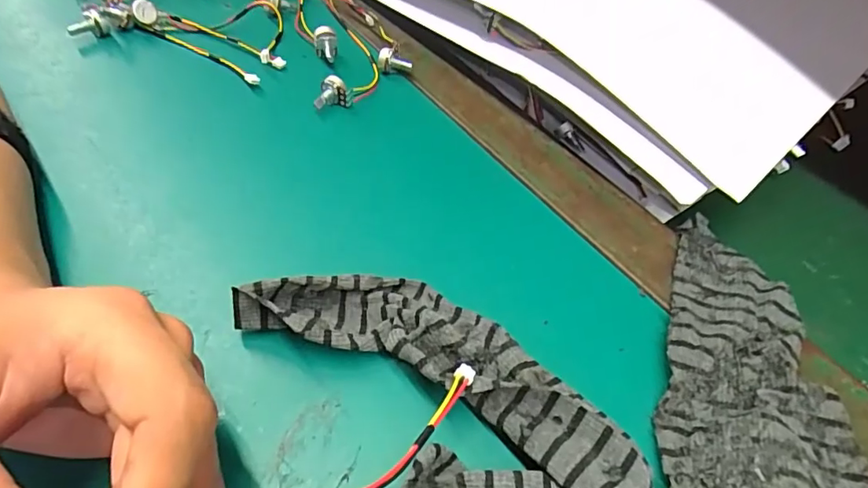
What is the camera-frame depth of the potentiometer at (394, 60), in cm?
37.0
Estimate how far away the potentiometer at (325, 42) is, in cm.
36.6
